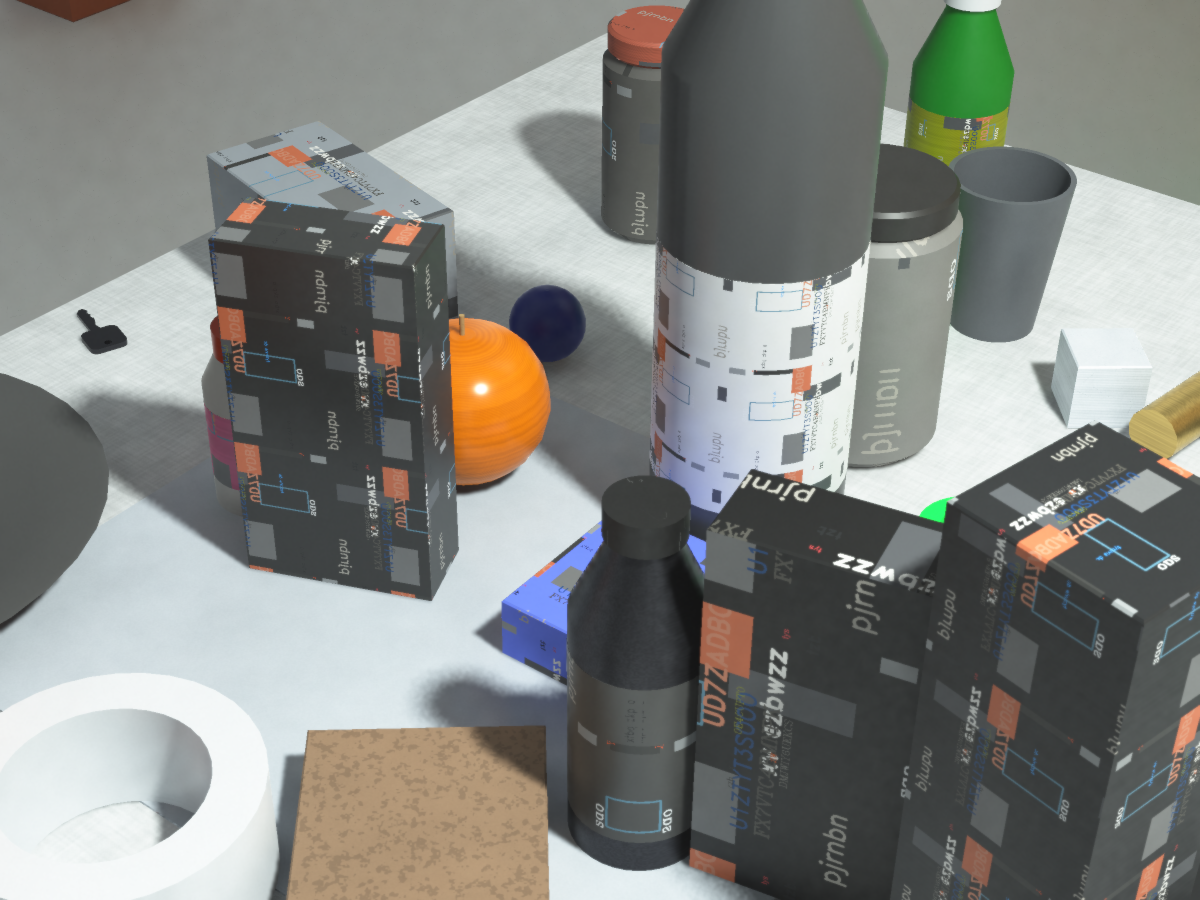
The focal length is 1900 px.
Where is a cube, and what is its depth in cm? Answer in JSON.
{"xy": [1100, 376], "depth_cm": 92.4}
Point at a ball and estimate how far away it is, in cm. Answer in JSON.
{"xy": [549, 321], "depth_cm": 96.1}
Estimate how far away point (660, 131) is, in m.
0.75
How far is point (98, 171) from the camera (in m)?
2.62
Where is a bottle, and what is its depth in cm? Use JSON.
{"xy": [635, 680], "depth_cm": 64.7}
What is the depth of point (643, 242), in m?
1.09
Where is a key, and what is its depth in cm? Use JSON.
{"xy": [100, 335], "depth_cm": 100.0}
